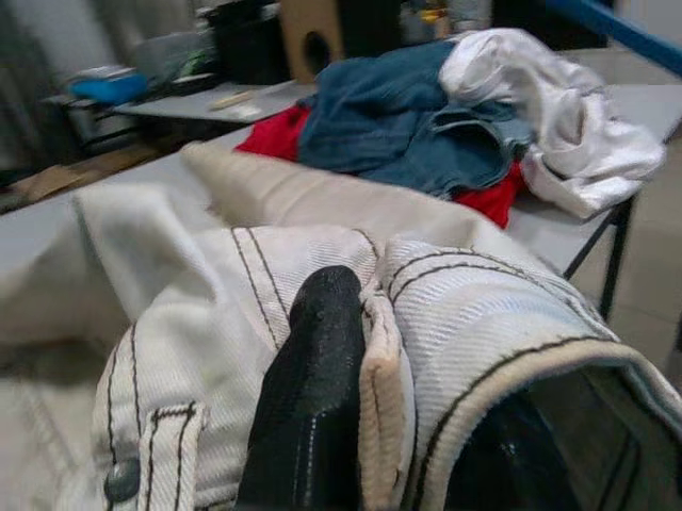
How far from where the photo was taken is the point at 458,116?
42.9 centimetres

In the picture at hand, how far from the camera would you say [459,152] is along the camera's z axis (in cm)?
40.7

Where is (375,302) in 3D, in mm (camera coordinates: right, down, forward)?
(5, 8, 75)

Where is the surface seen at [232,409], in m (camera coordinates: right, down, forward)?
(-0.021, 0.028, 0.079)

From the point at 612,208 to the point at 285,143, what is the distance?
344mm

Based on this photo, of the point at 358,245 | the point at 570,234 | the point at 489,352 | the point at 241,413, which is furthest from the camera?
the point at 570,234

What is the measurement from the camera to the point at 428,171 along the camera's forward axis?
0.398 meters

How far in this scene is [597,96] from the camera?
1.641ft

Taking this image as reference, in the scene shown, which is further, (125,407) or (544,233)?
(544,233)

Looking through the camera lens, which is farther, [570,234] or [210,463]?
[570,234]

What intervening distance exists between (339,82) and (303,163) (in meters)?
0.116

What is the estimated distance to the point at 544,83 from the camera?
43.6cm

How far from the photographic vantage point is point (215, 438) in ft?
0.247

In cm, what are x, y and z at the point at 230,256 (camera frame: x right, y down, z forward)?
(-3.2, 0.0, 12.1)

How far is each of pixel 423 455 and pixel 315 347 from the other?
0.065ft

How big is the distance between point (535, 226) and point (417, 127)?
0.164m

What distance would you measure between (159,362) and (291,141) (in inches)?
17.17

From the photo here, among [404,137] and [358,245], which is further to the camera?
[404,137]

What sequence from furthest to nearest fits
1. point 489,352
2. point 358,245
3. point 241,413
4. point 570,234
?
point 570,234 > point 358,245 > point 241,413 > point 489,352

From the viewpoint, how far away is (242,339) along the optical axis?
9.1cm

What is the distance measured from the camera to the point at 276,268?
11.8cm

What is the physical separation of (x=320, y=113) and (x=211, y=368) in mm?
405

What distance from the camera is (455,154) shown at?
0.404 meters
